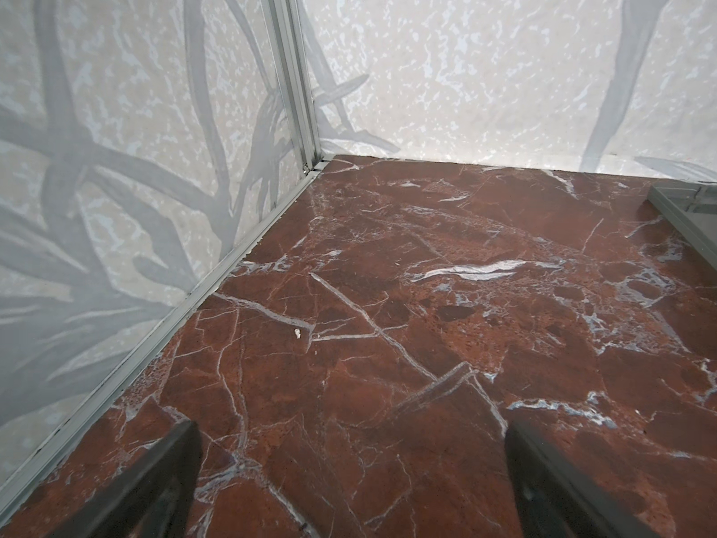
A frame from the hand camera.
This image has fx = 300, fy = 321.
(1) What depth would a depth sensor at the camera report for the point at (364, 418)?
a) 5 inches b) 4 inches c) 7 inches d) 3 inches
Solution: c
(2) How far is the point at (374, 515) from me, looking through this camera?
a) 4 inches b) 6 inches
Solution: b
(3) What depth would a depth sensor at the camera report for the point at (269, 87)?
a) 7 inches b) 4 inches c) 16 inches d) 10 inches
Solution: c
